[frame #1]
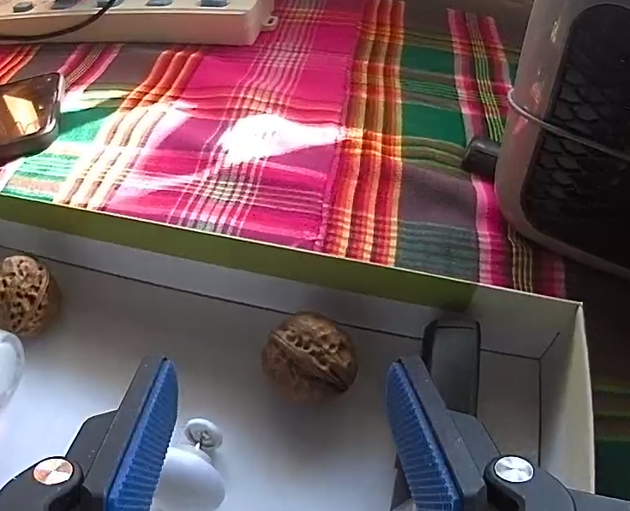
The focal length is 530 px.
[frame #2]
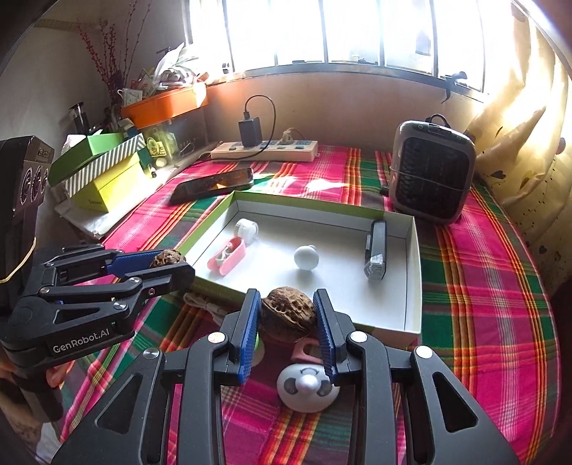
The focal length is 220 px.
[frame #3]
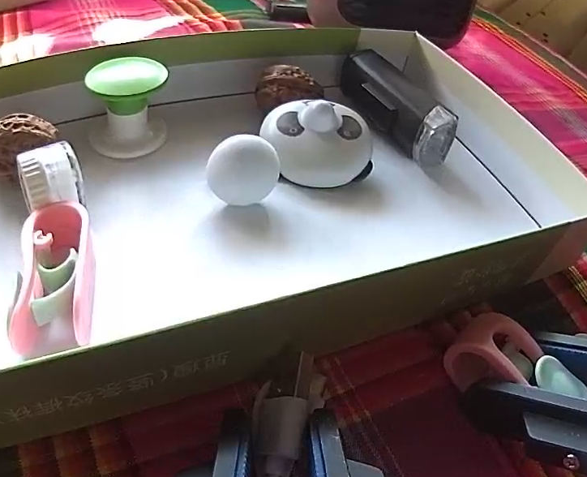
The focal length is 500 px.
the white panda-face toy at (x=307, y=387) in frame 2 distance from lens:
12.5 cm
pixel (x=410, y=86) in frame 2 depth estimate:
35.9 cm
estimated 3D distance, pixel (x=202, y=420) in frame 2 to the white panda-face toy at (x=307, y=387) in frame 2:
10.8 cm
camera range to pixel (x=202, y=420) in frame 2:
4.0 cm
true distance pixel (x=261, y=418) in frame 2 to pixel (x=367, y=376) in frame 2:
12.3 cm
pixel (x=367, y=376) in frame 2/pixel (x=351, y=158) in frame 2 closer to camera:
Pixel (x=367, y=376) in frame 2
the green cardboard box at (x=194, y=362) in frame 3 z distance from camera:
11.3 cm
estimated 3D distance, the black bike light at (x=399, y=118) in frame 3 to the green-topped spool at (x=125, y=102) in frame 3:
11.6 cm
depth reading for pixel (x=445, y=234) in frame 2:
24.4 cm
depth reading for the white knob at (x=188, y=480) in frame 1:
13.0 cm
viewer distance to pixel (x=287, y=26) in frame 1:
35.7 cm
